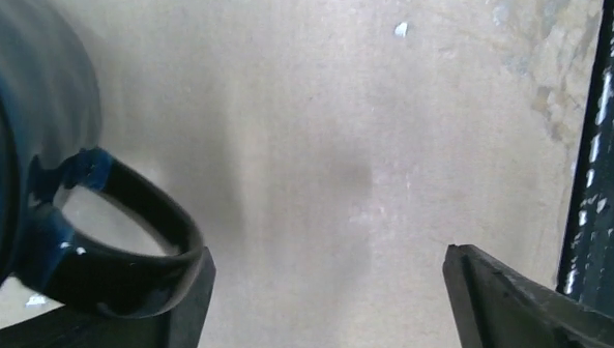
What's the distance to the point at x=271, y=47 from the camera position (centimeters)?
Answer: Roughly 16.0 centimeters
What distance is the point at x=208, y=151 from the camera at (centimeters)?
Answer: Roughly 16.5 centimeters
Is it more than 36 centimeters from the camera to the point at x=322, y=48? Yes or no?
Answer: No
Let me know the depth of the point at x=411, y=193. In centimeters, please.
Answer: Roughly 18.7 centimeters
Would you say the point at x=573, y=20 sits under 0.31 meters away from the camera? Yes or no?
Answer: Yes
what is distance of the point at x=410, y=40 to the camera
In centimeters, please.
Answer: Roughly 17.0 centimeters
